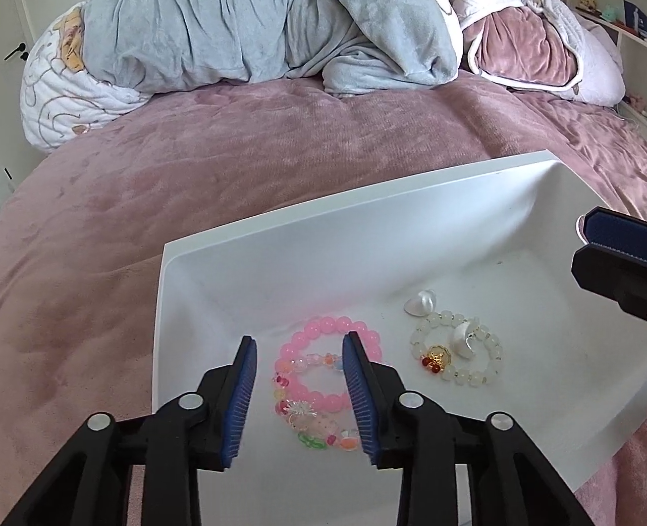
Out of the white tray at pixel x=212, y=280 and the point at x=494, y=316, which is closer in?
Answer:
The white tray at pixel x=212, y=280.
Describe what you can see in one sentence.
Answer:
Black gripper fingers with blue pads are over a white tray holding beaded bracelets and a pair of pearly white pieces, set on a bed with a pink cover and rumpled bedding behind.
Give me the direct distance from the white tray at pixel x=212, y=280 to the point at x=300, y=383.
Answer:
Approximately 8.9 centimetres.
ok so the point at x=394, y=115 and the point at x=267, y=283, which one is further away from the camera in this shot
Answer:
It would be the point at x=394, y=115.
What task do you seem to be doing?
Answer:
Probably picking up or sorting jewelry
